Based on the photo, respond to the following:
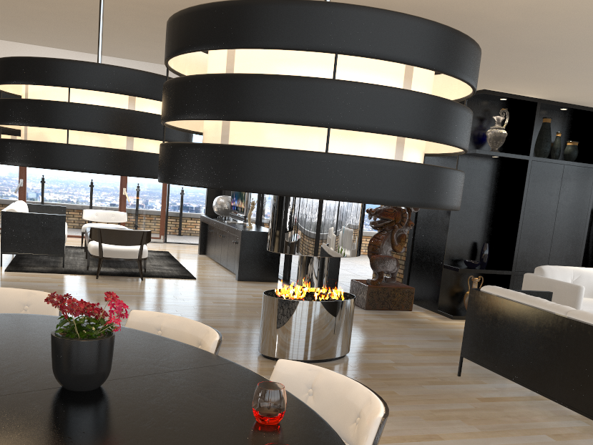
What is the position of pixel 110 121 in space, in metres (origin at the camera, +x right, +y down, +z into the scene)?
(-0.45, -0.24, 1.57)

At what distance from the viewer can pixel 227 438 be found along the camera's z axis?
1.59m

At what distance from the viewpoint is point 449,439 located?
3.74 metres

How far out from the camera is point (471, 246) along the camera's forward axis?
26.6 ft

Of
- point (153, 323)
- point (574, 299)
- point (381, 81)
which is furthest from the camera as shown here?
point (574, 299)

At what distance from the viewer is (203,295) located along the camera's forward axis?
7774mm

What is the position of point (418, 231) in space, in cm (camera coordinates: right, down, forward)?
(165, 13, 864)

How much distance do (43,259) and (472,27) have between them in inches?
276

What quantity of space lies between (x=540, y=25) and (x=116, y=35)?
13.0 feet

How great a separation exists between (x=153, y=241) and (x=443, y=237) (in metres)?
7.08

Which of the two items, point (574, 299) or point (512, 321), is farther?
point (574, 299)

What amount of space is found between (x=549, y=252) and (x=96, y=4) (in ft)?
19.6

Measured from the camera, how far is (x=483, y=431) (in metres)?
3.93

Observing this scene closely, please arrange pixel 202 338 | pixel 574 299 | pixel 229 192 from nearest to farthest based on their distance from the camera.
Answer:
pixel 202 338, pixel 574 299, pixel 229 192

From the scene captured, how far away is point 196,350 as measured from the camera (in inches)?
94.7

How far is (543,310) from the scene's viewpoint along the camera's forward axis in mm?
4328

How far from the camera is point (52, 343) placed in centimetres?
183

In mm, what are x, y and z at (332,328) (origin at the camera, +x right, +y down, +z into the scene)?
(305, 884, 5206)

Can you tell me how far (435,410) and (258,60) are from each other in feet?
12.3

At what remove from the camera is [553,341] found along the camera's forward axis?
4208 millimetres

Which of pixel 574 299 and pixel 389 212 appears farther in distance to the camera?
pixel 389 212

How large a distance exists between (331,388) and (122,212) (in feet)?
33.2

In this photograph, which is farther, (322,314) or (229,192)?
(229,192)
